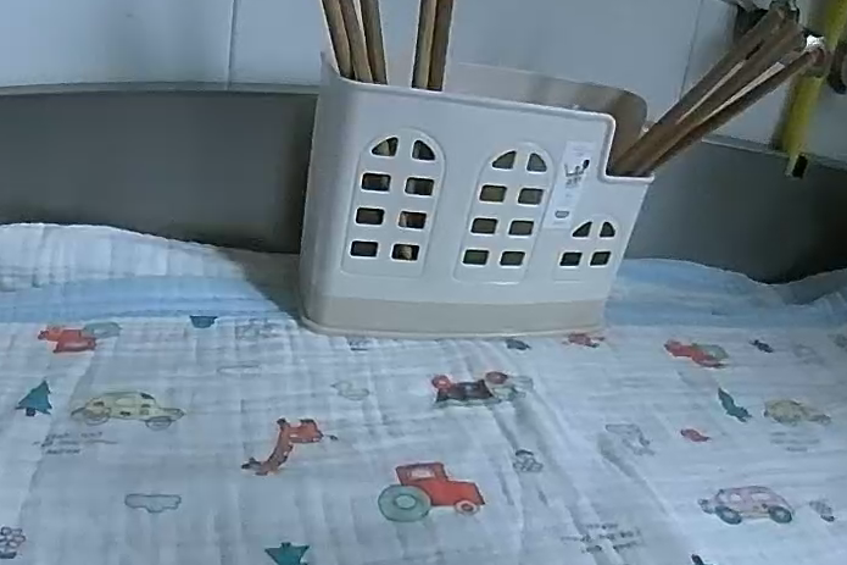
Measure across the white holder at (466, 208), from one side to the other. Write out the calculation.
Physical size ≈ 15.6 cm
Edge pixels: (472, 335), (480, 64)
Size in the image = √((480 − 472)² + (335 − 64)²) = 271 px
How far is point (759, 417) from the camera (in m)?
0.398
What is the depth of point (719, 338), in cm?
47.7
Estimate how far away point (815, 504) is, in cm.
33.7
